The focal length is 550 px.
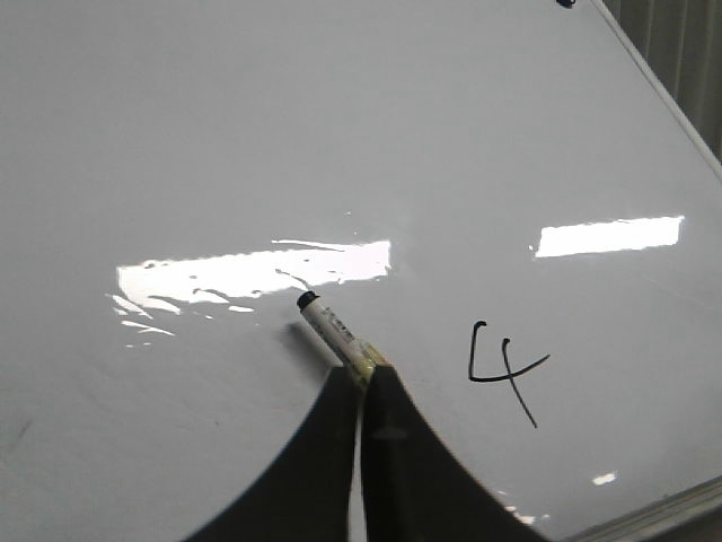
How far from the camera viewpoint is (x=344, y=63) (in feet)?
1.638

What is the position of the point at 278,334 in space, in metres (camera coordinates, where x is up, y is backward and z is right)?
(-0.055, -0.352, -0.053)

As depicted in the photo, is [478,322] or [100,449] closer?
[100,449]

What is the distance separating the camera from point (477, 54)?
1.878 ft

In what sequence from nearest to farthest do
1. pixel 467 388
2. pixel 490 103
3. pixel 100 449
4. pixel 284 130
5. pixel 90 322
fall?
pixel 100 449
pixel 90 322
pixel 467 388
pixel 284 130
pixel 490 103

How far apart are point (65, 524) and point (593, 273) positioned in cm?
40.5

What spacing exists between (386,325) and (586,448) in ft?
0.523

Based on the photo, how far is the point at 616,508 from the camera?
1.205 feet

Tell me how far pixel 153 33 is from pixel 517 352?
1.206ft

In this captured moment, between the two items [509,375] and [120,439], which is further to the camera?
[509,375]

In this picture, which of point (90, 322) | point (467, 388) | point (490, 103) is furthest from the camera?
point (490, 103)

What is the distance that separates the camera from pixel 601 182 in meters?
0.529

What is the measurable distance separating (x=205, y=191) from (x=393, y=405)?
0.320 m

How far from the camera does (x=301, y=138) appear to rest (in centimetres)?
44.0

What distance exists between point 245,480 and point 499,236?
10.58 inches

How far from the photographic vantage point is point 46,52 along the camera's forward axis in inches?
15.54

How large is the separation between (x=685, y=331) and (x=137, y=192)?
438mm

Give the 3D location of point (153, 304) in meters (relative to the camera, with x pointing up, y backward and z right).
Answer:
(-0.033, -0.335, -0.124)

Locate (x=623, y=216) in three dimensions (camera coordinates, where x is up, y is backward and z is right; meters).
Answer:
(0.030, -0.514, 0.240)

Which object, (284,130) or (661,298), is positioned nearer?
(284,130)

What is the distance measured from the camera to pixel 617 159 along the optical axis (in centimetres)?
55.4

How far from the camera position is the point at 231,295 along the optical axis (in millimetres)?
355

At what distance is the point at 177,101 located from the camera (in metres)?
0.414
